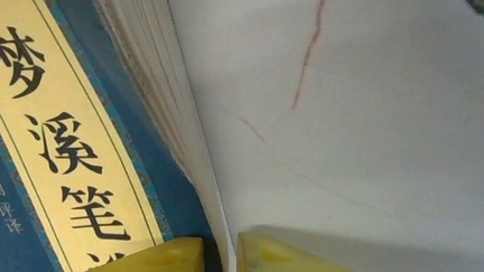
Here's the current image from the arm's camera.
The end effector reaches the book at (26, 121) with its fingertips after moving 1.5 inches left, 1.2 inches up and 0.2 inches forward.
